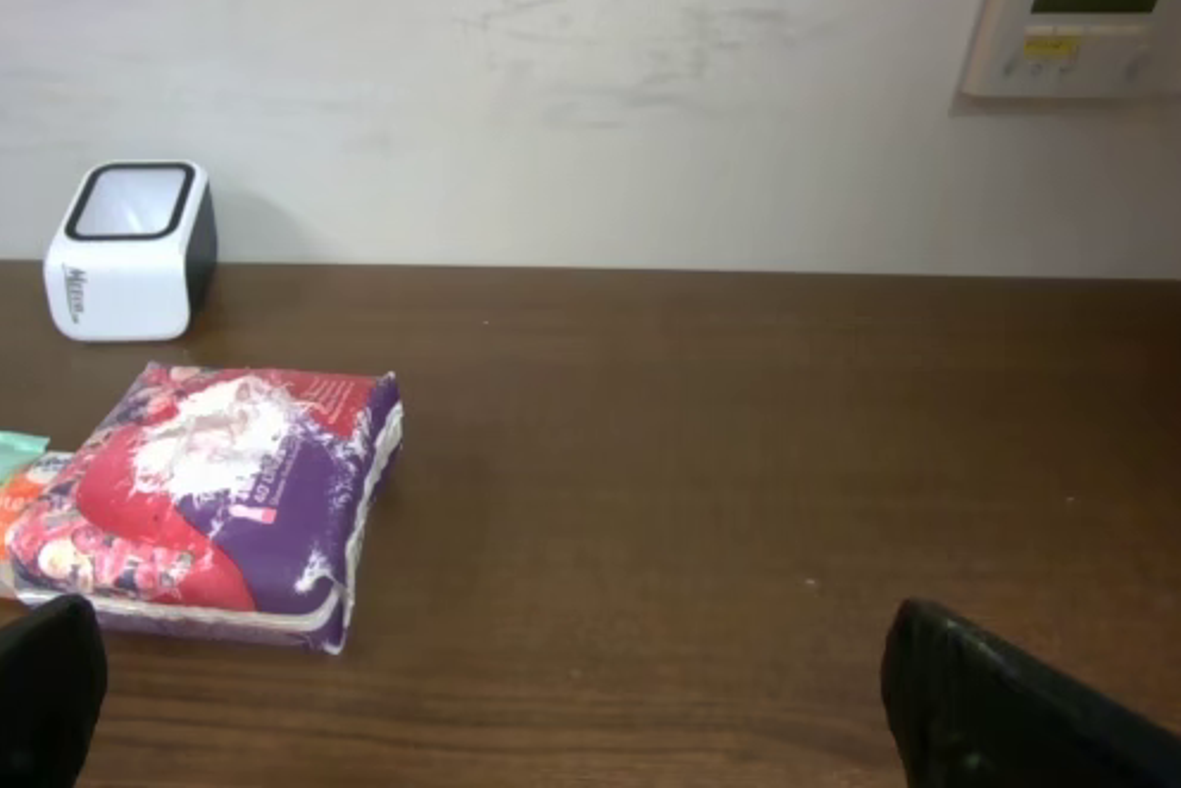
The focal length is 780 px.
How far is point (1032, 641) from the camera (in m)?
0.30
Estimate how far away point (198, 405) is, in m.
0.33
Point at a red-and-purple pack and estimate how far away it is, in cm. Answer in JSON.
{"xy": [196, 517], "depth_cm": 27.6}
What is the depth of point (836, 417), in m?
0.44
